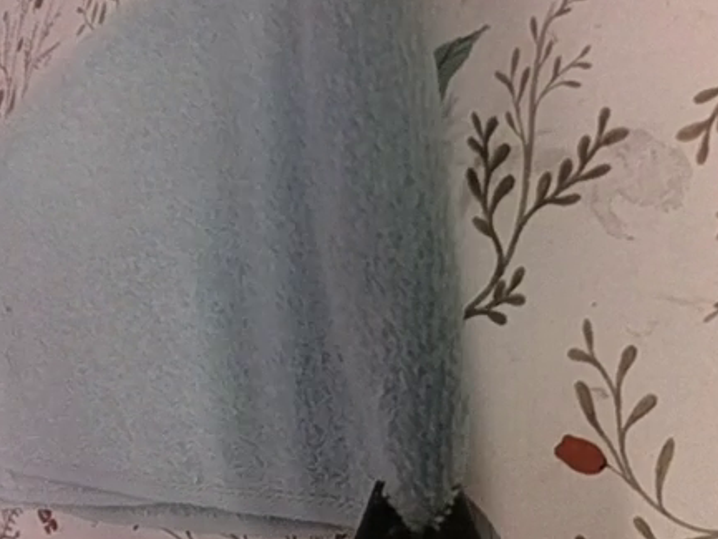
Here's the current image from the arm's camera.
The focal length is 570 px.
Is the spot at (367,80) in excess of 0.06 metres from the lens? yes
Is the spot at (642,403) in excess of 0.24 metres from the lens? no
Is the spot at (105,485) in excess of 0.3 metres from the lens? no
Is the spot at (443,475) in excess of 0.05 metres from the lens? yes
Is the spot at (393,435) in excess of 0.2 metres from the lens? no
